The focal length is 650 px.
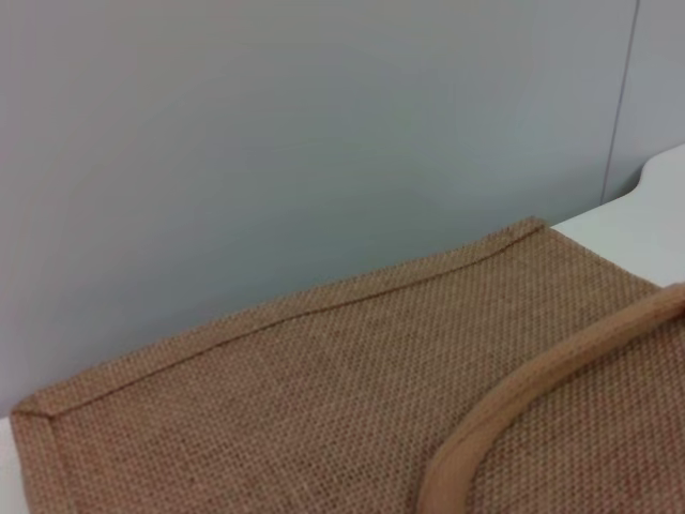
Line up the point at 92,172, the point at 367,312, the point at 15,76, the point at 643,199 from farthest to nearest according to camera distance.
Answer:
the point at 643,199
the point at 367,312
the point at 92,172
the point at 15,76

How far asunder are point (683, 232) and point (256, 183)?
0.230 m

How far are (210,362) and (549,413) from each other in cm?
12.7

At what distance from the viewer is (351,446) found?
0.730 ft

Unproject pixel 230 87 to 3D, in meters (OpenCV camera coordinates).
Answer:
(-0.041, -0.067, 0.254)

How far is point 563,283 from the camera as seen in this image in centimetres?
29.0

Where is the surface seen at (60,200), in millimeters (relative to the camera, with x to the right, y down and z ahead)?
(-100, -22, 239)

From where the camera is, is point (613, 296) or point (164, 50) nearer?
point (164, 50)

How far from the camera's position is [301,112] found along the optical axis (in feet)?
0.902

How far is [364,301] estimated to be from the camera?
0.930 ft

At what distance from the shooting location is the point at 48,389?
240 millimetres

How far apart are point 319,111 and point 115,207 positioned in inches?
3.67

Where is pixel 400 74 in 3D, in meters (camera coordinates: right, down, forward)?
(0.029, -0.083, 0.293)

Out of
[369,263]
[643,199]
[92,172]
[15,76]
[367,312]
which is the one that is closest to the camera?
[15,76]

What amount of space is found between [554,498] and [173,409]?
0.132m

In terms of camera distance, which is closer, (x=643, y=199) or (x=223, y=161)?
(x=223, y=161)

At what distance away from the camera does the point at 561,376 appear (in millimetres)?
240

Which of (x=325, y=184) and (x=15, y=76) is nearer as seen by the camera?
(x=15, y=76)

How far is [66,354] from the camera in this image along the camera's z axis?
0.879ft

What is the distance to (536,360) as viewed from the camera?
24.2 cm

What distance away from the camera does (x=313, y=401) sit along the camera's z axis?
239mm

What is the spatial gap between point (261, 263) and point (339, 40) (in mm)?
103

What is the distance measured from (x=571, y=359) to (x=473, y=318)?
1.79 inches
